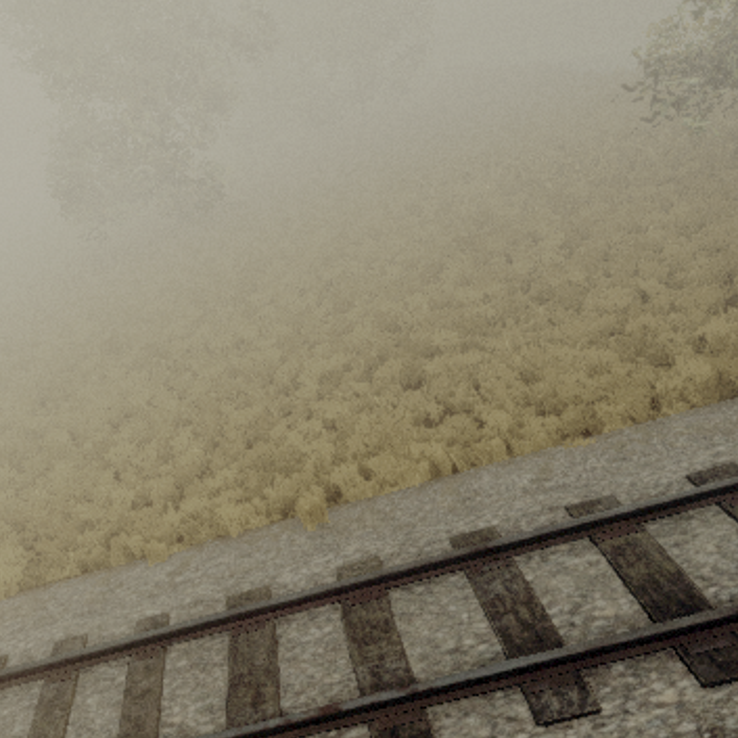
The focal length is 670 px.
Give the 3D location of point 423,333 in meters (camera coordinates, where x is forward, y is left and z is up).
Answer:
(14.10, -1.00, 0.73)

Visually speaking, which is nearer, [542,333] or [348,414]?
[348,414]

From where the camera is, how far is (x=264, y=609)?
7.47 m

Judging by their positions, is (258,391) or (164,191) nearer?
(258,391)

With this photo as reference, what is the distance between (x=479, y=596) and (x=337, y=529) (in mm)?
2342

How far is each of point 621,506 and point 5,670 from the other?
23.9ft

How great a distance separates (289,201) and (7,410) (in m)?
17.7

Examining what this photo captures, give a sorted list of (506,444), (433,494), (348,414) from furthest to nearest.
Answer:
(348,414)
(506,444)
(433,494)

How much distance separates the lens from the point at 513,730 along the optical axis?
5983 mm

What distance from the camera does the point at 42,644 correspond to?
7.85 m

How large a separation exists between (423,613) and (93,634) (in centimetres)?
407

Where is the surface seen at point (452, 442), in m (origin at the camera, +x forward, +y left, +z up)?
(11.16, -1.25, -1.18)

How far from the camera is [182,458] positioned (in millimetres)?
11858

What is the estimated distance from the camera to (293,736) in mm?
6138

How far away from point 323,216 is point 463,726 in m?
21.6

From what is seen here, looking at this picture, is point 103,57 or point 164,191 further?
point 164,191

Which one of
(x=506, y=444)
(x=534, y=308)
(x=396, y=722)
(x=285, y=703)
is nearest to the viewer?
(x=396, y=722)
